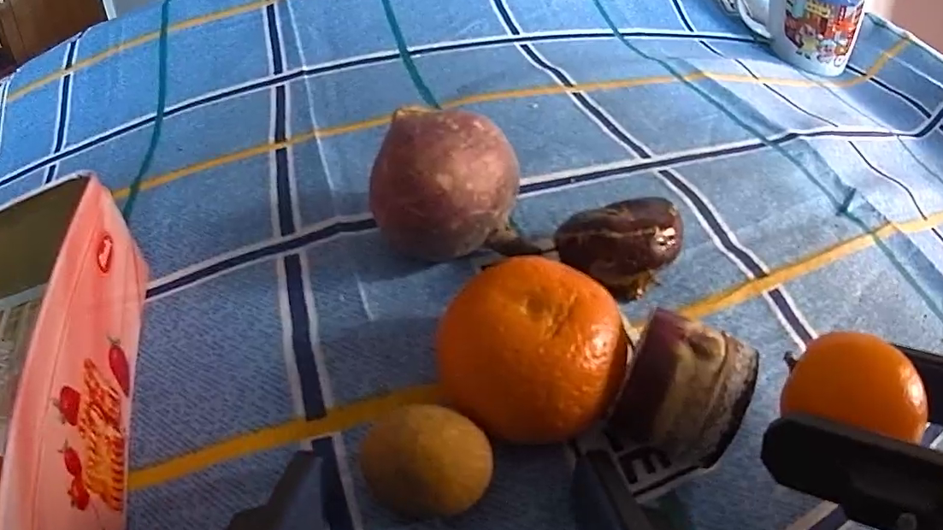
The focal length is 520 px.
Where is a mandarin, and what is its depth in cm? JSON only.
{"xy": [530, 341], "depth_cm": 11.0}
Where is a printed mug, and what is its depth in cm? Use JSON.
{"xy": [815, 9], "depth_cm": 26.9}
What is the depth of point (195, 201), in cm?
20.4
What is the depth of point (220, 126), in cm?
25.0
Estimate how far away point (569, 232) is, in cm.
15.2
